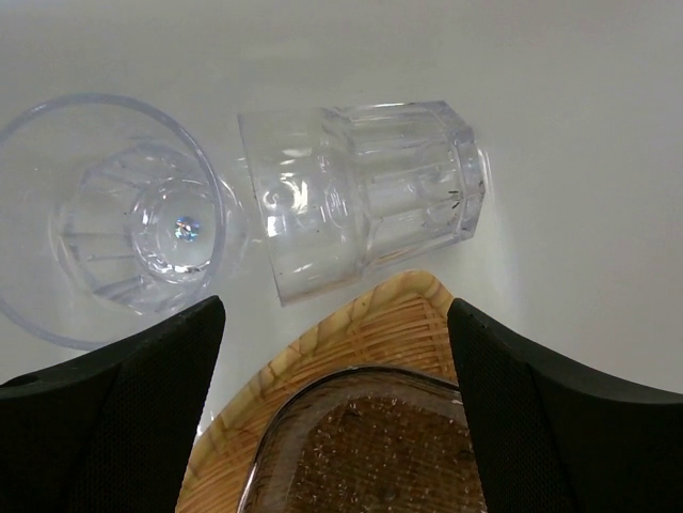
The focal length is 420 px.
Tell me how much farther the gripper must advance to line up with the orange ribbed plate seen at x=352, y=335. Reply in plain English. The fingertips would draw level with the orange ribbed plate seen at x=352, y=335 after a forward move of 15 millimetres.
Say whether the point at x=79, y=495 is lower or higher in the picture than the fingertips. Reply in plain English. The point at x=79, y=495 is lower in the picture.
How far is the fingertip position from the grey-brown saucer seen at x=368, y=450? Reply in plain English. Right now, the grey-brown saucer seen at x=368, y=450 is 95 millimetres from the gripper tips.
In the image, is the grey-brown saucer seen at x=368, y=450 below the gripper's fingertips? Yes.
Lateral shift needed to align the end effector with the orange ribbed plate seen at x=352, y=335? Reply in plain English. The side offset from the fingertips to the orange ribbed plate seen at x=352, y=335 works out to 7 millimetres right.
